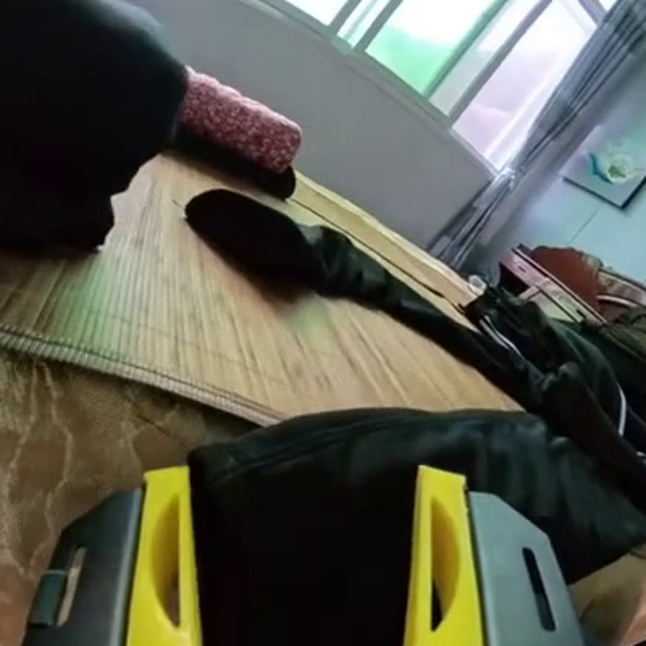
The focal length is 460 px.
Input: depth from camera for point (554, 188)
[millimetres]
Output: I'd say 2975 mm.
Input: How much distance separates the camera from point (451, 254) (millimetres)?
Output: About 3131 mm from the camera.
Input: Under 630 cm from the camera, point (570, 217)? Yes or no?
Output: Yes.
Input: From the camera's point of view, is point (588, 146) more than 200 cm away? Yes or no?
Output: Yes.
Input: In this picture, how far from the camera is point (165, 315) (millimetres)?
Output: 246 mm.
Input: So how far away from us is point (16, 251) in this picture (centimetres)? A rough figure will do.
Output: 22 cm, roughly.
